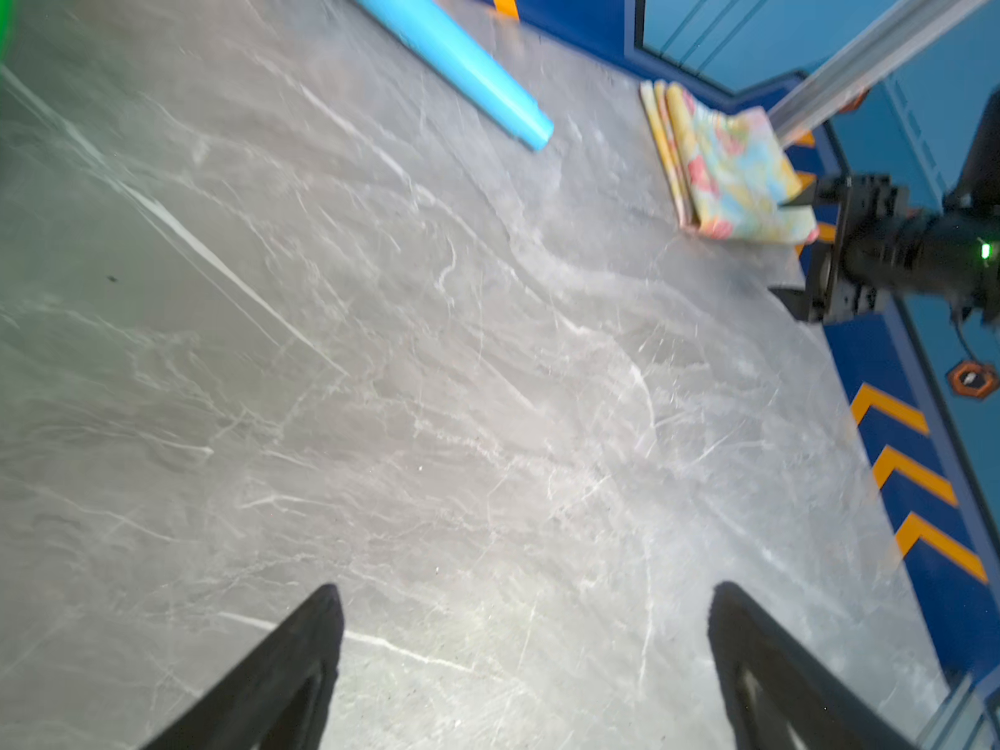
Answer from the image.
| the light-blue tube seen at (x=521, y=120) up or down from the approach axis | up |
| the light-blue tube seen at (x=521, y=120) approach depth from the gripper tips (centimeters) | 32 |
